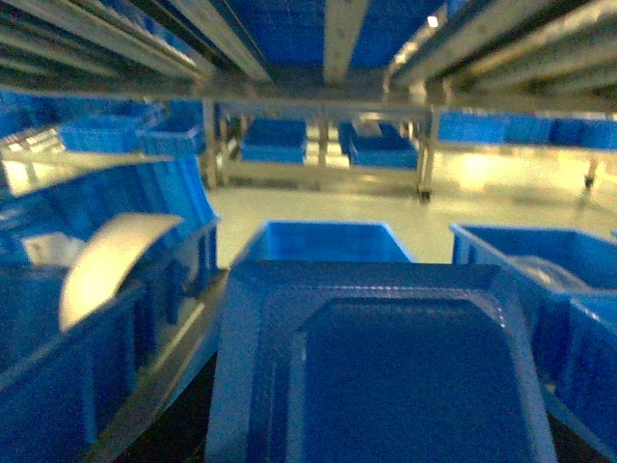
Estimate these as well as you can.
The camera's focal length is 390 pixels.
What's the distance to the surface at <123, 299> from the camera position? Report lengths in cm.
48.7 centimeters

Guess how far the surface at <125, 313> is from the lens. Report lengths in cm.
50.8 centimeters

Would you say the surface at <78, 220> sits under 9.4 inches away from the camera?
no

